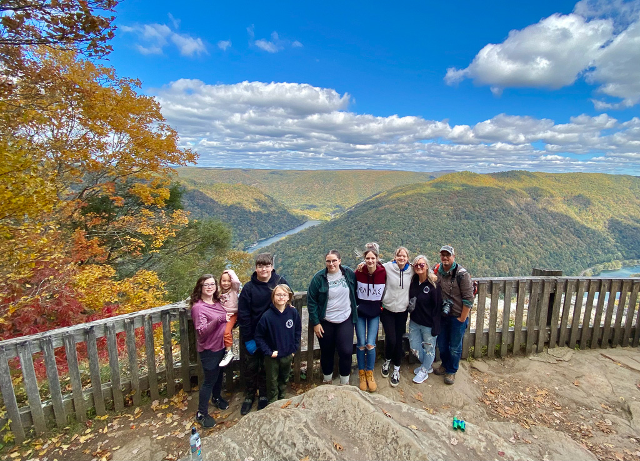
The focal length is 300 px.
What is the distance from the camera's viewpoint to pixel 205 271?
17938 mm

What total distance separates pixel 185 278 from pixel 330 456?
14.7 metres

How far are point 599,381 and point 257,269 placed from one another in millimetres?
4466

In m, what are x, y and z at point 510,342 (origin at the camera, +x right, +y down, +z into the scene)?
(2.79, 1.64, 4.41)

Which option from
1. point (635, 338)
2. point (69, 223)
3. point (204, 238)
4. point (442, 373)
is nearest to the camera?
point (442, 373)

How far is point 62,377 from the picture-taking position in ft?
13.1

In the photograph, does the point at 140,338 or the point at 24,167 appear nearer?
the point at 24,167

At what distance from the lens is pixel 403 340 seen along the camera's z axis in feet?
13.6

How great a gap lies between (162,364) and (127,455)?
1.44 meters

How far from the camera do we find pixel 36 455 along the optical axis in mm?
2703

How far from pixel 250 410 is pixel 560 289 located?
14.7 ft

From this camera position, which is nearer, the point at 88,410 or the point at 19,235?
the point at 88,410

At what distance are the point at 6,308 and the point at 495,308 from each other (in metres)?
7.38

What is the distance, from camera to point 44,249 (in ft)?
16.3

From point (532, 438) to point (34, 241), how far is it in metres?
7.21

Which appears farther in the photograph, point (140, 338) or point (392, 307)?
point (140, 338)

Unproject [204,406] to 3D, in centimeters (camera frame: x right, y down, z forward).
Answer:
(-118, 181, 308)

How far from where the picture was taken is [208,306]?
308 centimetres

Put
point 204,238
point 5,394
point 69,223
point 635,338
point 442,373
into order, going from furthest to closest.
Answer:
point 204,238
point 69,223
point 635,338
point 442,373
point 5,394

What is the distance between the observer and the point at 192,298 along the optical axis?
3092mm

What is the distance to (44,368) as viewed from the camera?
405 cm

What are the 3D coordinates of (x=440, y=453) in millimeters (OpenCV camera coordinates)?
(835, 1548, 2084)

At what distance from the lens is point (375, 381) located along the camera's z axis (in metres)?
3.76
